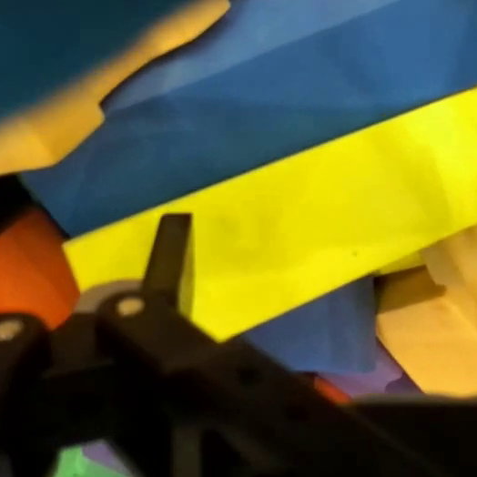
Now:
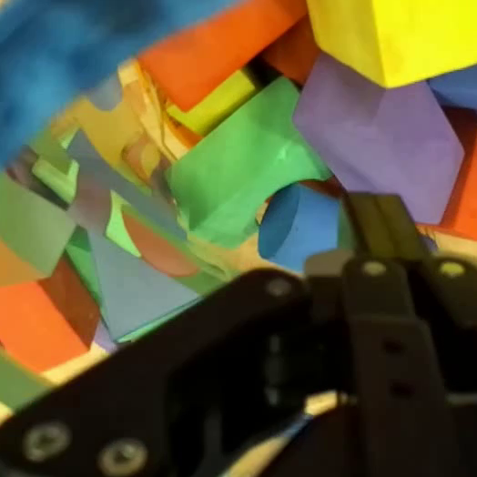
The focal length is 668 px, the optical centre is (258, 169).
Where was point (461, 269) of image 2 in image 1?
on the gripper
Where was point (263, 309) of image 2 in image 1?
on the gripper
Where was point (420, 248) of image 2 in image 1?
on the gripper
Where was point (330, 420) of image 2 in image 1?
on the gripper
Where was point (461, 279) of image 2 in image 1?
on the gripper
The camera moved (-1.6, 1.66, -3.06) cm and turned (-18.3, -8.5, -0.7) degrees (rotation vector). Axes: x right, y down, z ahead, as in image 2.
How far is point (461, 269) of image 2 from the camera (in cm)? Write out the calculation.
Match in image 1: it moves with the camera, so can't triangulate
Estimated depth ≈ 12.6 cm
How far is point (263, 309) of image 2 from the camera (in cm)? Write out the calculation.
Match in image 1: it moves with the camera, so can't triangulate
Estimated depth ≈ 11.1 cm
